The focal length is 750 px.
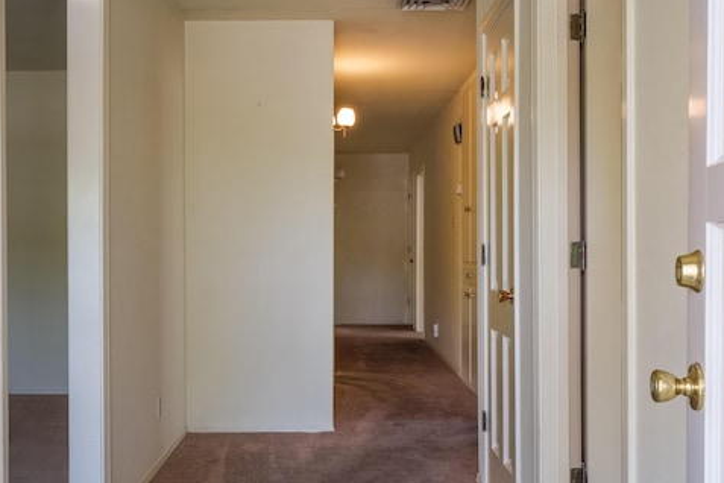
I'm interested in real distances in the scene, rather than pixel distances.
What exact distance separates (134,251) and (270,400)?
1539mm

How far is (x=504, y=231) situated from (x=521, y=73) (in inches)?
24.1

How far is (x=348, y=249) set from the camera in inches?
426

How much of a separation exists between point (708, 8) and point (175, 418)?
141 inches

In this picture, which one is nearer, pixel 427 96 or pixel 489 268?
pixel 489 268

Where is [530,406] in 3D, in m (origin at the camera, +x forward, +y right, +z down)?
(2.56, 0.57, 0.56)

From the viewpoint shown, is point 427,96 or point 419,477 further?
point 427,96

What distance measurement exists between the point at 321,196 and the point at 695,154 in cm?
344

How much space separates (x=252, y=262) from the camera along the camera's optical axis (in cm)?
433

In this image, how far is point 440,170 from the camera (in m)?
7.33

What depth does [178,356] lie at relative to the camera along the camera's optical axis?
4062 millimetres

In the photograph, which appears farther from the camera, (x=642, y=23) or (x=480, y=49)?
(x=480, y=49)

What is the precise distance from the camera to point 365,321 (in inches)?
426

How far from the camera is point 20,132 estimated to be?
5.55 meters

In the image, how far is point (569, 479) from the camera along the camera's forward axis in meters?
2.41

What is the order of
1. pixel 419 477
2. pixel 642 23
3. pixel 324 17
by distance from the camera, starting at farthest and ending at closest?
pixel 324 17, pixel 419 477, pixel 642 23

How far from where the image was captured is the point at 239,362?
14.2 ft

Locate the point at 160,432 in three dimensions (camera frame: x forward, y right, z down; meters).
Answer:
(3.62, -0.99, 0.94)

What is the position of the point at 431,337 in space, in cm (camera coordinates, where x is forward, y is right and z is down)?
(823, 76, 106)

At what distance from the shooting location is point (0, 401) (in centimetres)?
181

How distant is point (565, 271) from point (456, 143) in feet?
13.2

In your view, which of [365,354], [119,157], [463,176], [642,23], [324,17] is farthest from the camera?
[365,354]

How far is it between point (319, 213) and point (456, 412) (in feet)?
5.51
